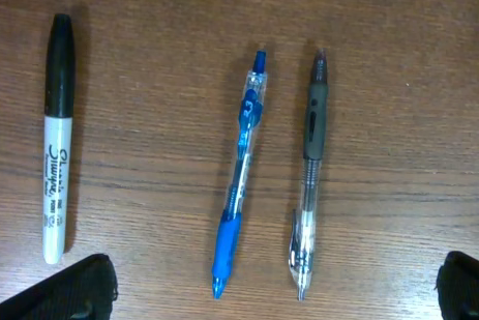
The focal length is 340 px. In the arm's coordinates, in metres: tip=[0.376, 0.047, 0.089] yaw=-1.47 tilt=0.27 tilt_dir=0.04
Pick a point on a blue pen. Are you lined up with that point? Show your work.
Blue pen: at (256, 79)
Going straight down, the gripper lands at: (276, 178)
Offset right in the image ≈ -0.010 m
Offset up in the image ≈ 0.055 m
Image right, in the arm's axes = (cos(yaw), sin(yaw)) = (cos(-1.47), sin(-1.47)) = (0.101, -0.995)
Image up, in the arm's axes = (-sin(yaw), cos(yaw)) = (0.995, 0.101)
Move = offset right · image right + offset up · image up = -0.010 · (0.101, -0.995) + 0.055 · (0.995, 0.101) = (0.054, 0.016) m
New position = tip + move = (0.376, 0.047) + (0.054, 0.016) = (0.430, 0.063) m
Distance to move = √(0.054² + 0.016²) = 0.056 m
Lined up (within 0.02 m)? 0.056 ≥ 0.02, so no
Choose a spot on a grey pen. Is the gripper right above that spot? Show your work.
Grey pen: at (304, 222)
Going straight down, the gripper lands at: (276, 178)
Offset right in the image ≈ 0.016 m
Offset up in the image ≈ -0.024 m
Image right, in the arm's axes = (cos(yaw), sin(yaw)) = (cos(-1.47), sin(-1.47)) = (0.101, -0.995)
Image up, in the arm's axes = (-sin(yaw), cos(yaw)) = (0.995, 0.101)
Move = offset right · image right + offset up · image up = 0.016 · (0.101, -0.995) + (-0.024) · (0.995, 0.101) = (-0.022, -0.018) m
New position = tip + move = (0.376, 0.047) + (-0.022, -0.018) = (0.354, 0.029) m
Distance to move = √((-0.022)² + (-0.018)²) = 0.028 m
Lined up (within 0.02 m)? 0.028 ≥ 0.02, so no
